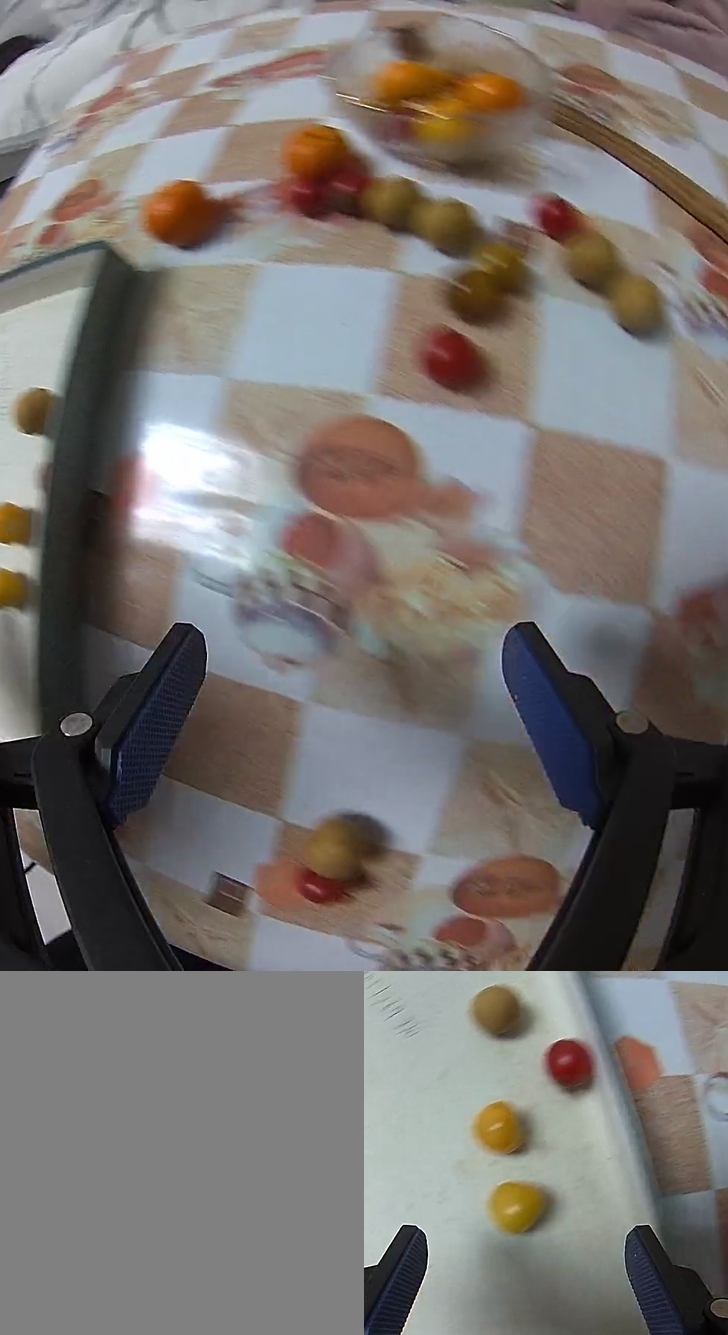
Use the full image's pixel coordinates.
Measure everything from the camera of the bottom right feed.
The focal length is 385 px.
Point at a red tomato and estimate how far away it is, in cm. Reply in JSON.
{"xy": [568, 1062], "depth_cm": 16.9}
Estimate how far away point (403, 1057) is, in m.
0.18
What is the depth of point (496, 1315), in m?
0.16
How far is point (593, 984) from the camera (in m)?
0.21
